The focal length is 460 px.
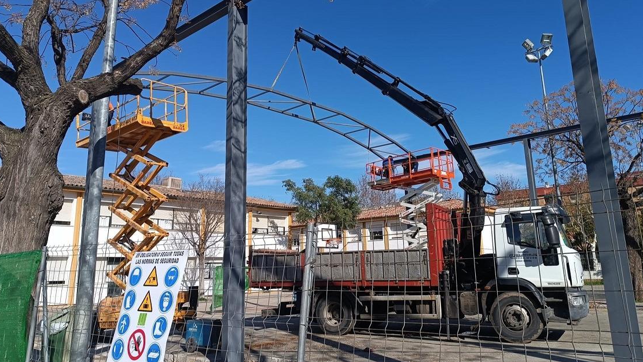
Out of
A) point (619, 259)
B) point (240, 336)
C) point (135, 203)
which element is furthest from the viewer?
point (135, 203)

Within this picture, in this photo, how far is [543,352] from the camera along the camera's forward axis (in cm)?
858

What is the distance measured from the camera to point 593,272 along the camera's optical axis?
29.2 feet

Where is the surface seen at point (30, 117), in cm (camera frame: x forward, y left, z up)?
(622, 391, 85)

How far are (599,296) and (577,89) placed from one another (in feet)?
34.0

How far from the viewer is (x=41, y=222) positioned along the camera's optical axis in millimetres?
5908

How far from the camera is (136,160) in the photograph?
42.5ft

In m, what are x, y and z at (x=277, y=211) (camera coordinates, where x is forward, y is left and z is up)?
(33.14, 3.16, -2.21)

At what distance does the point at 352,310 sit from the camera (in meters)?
11.1

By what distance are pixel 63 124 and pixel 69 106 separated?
0.26 meters

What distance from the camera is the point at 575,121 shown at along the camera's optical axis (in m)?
18.0

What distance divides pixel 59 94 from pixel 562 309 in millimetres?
9635

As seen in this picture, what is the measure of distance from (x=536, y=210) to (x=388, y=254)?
3302mm

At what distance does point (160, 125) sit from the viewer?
39.0 ft

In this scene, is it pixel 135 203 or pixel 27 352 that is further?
pixel 135 203

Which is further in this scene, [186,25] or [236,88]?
[186,25]

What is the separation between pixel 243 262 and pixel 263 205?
2446cm

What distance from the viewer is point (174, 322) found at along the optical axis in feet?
34.0

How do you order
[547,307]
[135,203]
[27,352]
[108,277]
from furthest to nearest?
[135,203] → [108,277] → [547,307] → [27,352]

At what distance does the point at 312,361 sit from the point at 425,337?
3.57 m

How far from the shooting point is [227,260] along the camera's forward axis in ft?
22.8

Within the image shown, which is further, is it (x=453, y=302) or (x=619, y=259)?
(x=453, y=302)

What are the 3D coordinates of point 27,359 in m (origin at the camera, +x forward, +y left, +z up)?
(5.03, 3.21, -1.95)
